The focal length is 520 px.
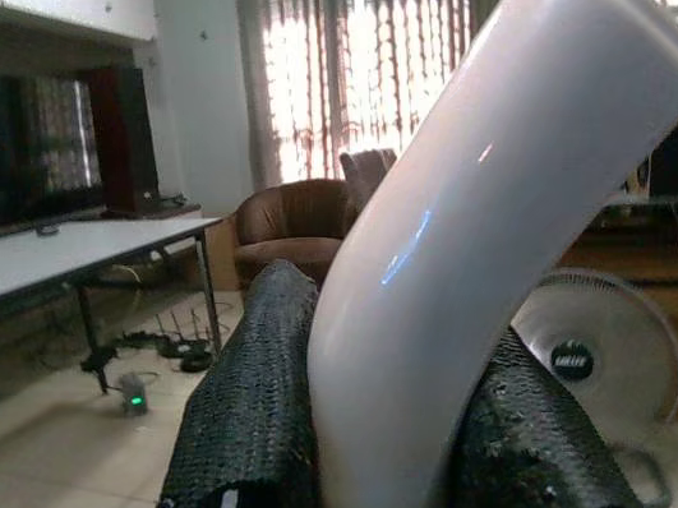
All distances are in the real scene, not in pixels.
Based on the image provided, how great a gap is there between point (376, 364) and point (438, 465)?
0.01 metres

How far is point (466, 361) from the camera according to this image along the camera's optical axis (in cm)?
6.3

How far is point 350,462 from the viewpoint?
67 mm

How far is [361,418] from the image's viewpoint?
6.5 centimetres

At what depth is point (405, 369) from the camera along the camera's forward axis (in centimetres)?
6.2

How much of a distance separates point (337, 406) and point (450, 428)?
0.01 meters

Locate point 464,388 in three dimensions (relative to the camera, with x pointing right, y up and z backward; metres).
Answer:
(0.015, -0.016, -0.063)

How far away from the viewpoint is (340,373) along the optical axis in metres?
0.07

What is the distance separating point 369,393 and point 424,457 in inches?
0.40

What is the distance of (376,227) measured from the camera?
6.8 cm

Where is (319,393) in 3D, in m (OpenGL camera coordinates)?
(-0.003, -0.018, -0.068)

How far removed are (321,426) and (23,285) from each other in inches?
40.98

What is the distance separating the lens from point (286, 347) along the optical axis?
0.07m

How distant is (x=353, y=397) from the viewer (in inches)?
2.57

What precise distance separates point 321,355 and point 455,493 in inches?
0.91

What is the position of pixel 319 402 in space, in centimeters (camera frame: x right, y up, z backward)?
(-0.3, -1.9, -6.8)

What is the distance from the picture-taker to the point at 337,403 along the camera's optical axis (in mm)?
66
